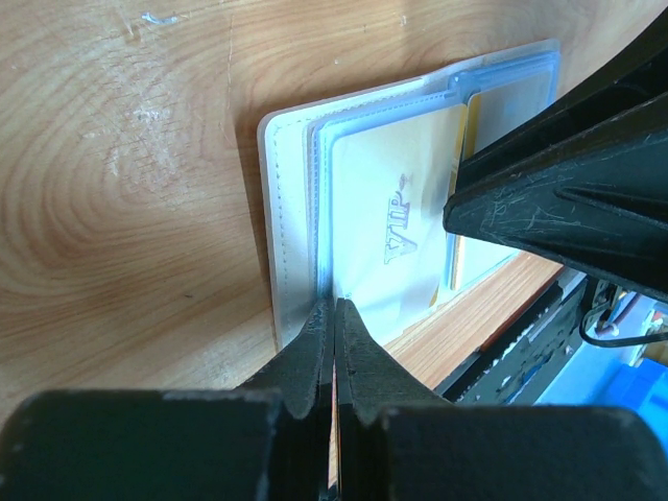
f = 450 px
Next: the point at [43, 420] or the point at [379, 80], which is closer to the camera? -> the point at [43, 420]
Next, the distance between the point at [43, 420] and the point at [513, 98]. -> 0.185 metres
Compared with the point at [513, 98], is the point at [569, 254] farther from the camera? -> no
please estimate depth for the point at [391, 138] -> 0.136 metres
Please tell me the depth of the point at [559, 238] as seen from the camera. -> 0.145 metres
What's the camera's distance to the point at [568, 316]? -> 0.384 metres
